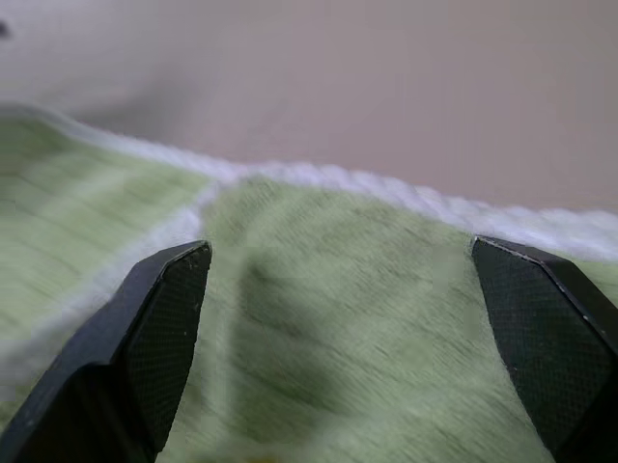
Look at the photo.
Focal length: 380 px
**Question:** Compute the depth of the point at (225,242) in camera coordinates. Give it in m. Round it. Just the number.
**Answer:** 0.13

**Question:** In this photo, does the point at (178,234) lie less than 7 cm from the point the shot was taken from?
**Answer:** no

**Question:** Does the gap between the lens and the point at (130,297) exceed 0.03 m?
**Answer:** yes

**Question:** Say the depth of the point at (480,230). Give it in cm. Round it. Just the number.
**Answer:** 11

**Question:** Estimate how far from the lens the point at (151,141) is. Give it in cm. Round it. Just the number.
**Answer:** 19

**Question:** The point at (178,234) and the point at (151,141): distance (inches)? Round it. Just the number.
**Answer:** 3

